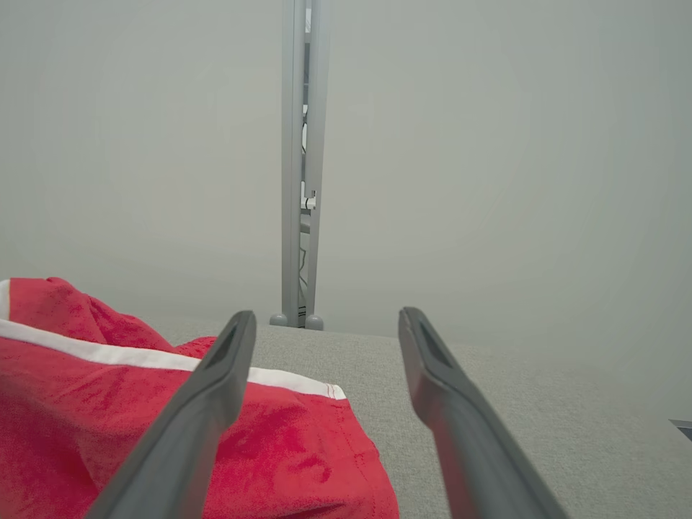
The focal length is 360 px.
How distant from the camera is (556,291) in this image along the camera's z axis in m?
0.693

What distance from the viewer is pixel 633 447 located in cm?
31.2

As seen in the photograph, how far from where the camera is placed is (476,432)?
6.8 centimetres

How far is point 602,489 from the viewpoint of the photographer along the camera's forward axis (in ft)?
0.864

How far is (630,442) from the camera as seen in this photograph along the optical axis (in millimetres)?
317

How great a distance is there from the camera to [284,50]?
0.584 m

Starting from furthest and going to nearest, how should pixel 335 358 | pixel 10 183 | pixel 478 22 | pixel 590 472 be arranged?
pixel 10 183 → pixel 478 22 → pixel 335 358 → pixel 590 472

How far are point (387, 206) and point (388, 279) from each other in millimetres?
146

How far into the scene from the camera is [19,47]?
581 millimetres

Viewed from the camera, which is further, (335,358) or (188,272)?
(188,272)

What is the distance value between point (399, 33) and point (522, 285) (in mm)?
492

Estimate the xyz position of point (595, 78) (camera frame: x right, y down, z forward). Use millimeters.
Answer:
(390, -283, 571)

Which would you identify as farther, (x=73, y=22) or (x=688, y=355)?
(x=688, y=355)

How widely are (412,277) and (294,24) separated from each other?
1.601ft

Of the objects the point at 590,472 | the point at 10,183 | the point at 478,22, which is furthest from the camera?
the point at 10,183

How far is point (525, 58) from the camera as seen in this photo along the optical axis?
57.1 cm

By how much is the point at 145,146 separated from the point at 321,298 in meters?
0.446

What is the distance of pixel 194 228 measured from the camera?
27.32 inches

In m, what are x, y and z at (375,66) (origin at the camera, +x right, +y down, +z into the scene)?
(0.049, -0.317, 0.591)

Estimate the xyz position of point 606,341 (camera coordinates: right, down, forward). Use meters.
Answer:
(0.504, 0.159, 0.716)

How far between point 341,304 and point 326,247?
0.127 metres

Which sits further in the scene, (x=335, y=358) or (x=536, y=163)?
(x=536, y=163)

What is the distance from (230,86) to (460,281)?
54.9 centimetres
